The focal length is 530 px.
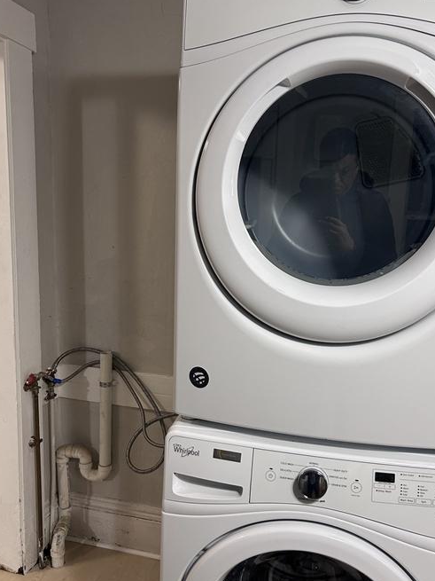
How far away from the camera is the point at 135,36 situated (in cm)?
166

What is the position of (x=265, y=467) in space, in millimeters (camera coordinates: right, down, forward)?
(95, 351, 1052)

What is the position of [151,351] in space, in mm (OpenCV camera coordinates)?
(-221, 207, 1801)

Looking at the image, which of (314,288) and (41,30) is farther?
(41,30)

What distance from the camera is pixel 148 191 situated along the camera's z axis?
5.65ft

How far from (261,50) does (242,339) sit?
0.55 metres

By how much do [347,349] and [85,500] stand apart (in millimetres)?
1366

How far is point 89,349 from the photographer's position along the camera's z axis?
1830 mm

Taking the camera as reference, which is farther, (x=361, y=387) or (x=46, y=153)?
(x=46, y=153)

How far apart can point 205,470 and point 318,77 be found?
0.80 meters

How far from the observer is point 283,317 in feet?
3.31

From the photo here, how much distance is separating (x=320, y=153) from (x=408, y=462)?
0.62 m

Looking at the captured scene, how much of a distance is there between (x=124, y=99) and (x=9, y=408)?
105 cm

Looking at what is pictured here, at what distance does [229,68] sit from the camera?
1029 mm

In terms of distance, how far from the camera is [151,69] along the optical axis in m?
1.66

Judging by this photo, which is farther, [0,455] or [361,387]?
[0,455]

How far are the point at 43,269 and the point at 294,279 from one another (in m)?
1.06

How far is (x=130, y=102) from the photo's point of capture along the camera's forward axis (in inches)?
66.9

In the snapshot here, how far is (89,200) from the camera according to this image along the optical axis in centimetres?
178

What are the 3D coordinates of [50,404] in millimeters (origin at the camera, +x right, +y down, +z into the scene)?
(-583, 397, 1871)

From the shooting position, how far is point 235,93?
1027 mm
